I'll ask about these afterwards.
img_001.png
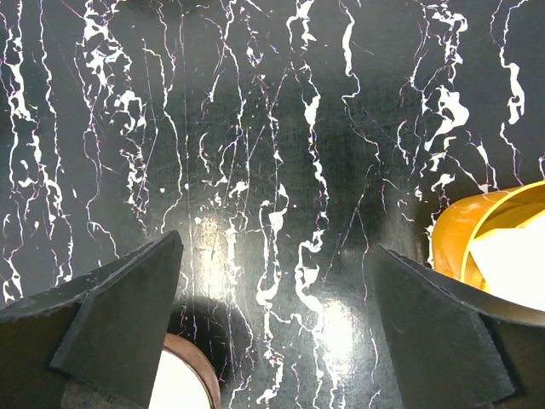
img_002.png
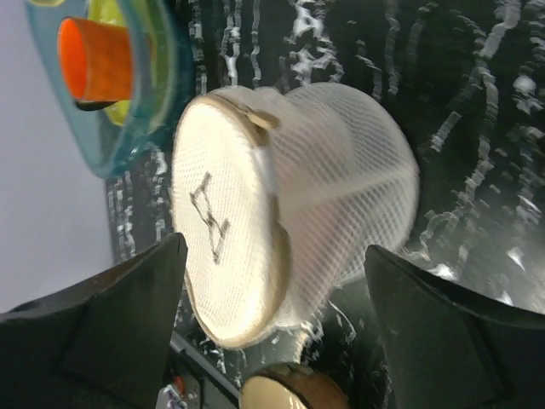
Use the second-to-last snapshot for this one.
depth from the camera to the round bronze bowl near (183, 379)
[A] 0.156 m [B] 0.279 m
B
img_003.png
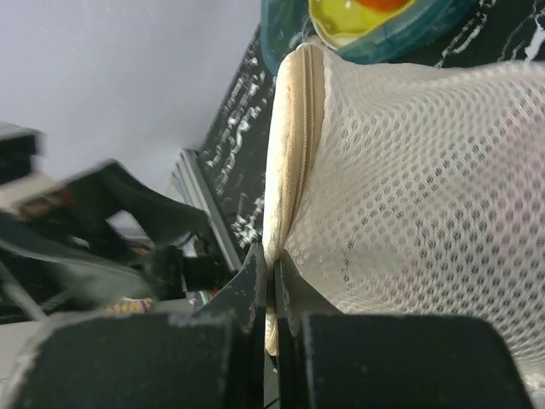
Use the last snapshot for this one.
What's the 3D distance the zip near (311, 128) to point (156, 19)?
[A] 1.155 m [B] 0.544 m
B
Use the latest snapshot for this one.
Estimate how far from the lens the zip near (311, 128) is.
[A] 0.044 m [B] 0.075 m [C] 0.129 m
C
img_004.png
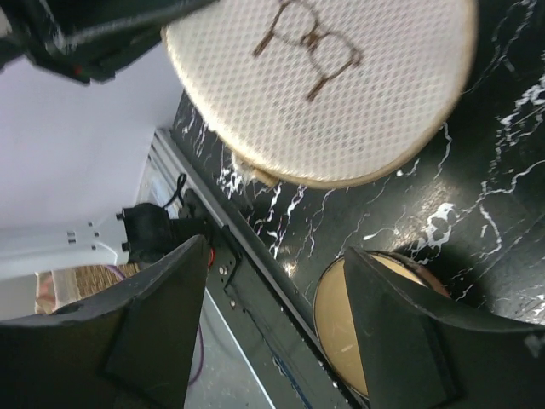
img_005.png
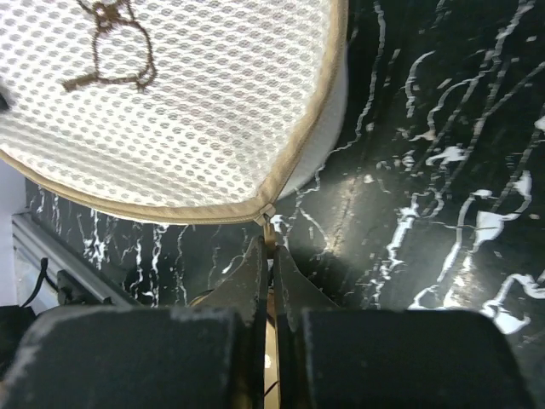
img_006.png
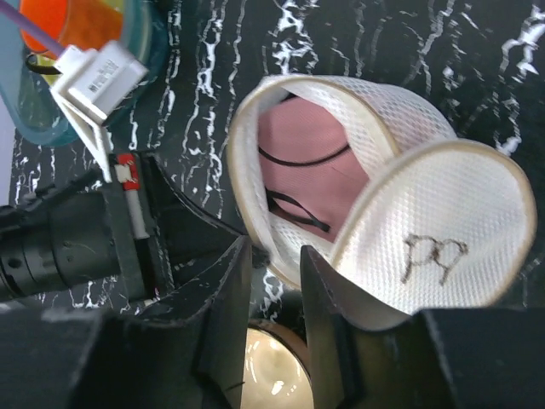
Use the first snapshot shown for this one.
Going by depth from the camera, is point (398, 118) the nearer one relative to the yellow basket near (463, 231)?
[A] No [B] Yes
A
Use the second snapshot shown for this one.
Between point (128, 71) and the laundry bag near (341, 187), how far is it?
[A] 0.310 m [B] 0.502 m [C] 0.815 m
A
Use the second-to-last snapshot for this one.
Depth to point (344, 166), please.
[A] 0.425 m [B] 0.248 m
B
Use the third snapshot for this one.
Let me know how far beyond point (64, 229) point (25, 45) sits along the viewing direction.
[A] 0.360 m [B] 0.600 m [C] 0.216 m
C
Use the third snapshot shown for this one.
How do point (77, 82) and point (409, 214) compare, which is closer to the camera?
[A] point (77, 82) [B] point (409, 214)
B
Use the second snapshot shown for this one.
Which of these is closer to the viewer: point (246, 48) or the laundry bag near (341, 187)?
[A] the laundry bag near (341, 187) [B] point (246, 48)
A
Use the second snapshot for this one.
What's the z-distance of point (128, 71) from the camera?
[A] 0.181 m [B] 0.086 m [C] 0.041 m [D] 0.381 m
D
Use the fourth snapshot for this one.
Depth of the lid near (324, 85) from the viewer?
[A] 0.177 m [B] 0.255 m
A
